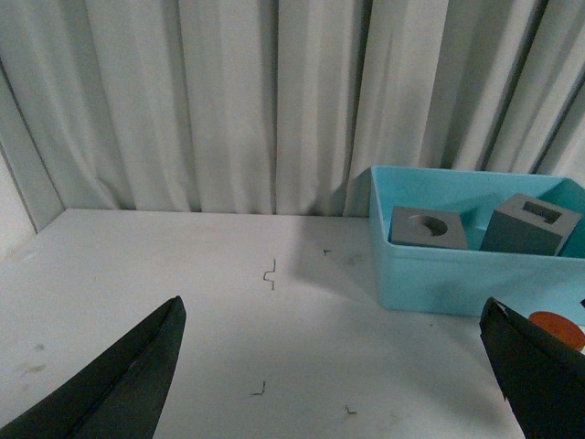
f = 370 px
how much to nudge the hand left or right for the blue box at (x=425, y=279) Maybe 14.9 cm to the right.
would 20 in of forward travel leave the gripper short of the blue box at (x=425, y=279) no
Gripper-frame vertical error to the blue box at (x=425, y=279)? You'd move 20.0 cm down.
